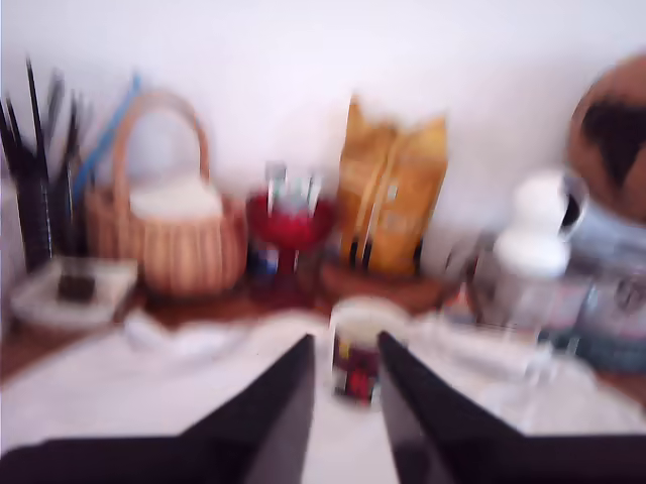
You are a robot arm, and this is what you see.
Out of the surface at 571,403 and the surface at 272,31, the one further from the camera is the surface at 272,31.
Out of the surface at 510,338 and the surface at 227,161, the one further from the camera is the surface at 227,161.
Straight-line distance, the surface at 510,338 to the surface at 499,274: 8 centimetres.
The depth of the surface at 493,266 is 57 centimetres.
